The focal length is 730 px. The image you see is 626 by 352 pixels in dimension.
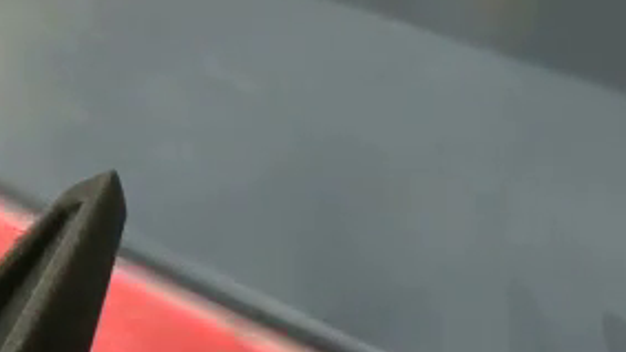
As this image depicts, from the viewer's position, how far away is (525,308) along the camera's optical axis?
0.692 ft

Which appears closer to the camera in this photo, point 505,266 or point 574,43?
point 505,266

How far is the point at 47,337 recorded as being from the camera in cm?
9.2

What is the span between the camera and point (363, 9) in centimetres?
30.3

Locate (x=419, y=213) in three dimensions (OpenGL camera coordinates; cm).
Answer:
(3.5, -1.2, -23.3)

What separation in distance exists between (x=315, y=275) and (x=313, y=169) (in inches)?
1.71

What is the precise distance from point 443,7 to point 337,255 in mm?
136

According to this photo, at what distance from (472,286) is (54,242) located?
0.142m

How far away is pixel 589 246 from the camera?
229 millimetres

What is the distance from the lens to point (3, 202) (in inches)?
9.11

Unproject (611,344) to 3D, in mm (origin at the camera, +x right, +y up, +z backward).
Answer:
(88, -50, -205)

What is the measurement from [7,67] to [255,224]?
0.118 m

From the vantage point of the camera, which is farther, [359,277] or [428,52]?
[428,52]

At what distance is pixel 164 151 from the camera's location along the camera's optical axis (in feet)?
0.822

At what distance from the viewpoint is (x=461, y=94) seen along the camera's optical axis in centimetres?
27.3

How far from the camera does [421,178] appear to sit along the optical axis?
24.4 cm

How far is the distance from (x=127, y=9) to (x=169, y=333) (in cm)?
14.1

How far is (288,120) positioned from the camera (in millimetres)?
261

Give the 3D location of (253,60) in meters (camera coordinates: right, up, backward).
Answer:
(-0.022, 0.044, -0.282)

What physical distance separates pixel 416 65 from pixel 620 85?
8.0cm
